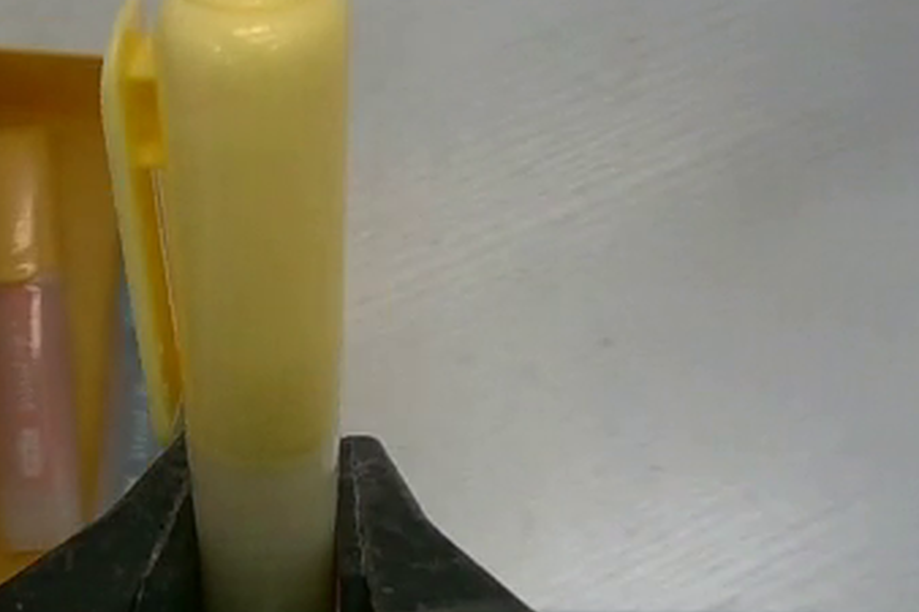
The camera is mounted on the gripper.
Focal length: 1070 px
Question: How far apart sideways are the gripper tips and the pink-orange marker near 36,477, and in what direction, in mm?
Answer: Left: 71 millimeters

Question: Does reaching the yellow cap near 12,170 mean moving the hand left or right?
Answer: Left

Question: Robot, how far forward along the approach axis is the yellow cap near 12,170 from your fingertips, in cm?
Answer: 13.4 centimeters

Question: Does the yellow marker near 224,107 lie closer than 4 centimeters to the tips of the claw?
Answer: Nope

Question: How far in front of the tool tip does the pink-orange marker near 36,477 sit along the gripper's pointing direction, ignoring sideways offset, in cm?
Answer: 6.9 centimeters

